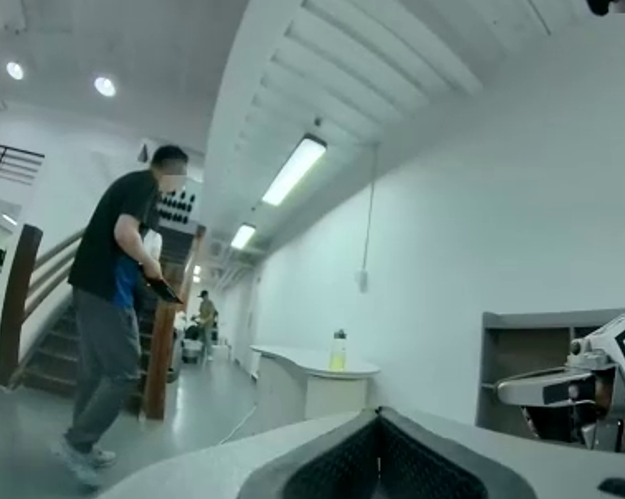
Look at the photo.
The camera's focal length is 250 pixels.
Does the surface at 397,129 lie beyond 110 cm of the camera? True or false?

true

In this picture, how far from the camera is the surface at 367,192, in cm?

Roughly 207 cm.

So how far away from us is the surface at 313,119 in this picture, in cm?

About 209 cm.

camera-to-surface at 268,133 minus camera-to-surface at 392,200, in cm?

Roughly 64 cm farther from the camera.

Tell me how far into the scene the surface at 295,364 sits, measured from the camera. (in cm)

Around 111 cm.

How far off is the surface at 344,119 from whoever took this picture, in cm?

The camera is 202 cm from the surface at 344,119.

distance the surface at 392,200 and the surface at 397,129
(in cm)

Best guess: 71 cm.

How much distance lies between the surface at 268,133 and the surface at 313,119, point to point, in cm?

Looks like 49 cm.

